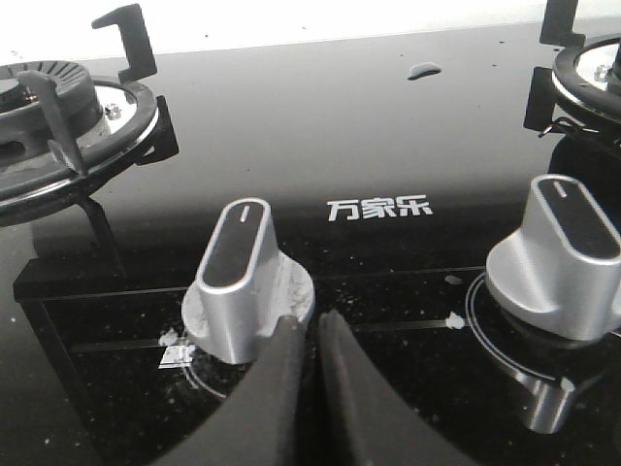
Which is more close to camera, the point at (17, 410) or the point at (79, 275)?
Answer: the point at (17, 410)
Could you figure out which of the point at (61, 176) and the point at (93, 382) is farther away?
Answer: the point at (61, 176)
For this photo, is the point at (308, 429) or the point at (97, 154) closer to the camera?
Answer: the point at (308, 429)
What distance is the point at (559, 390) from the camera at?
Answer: 139 millimetres
